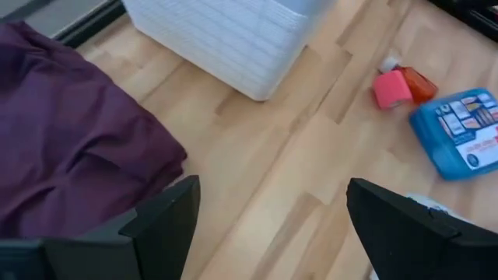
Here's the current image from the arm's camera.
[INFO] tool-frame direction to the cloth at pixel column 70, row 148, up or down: Down.
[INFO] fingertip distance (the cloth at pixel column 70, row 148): 0.278 meters.
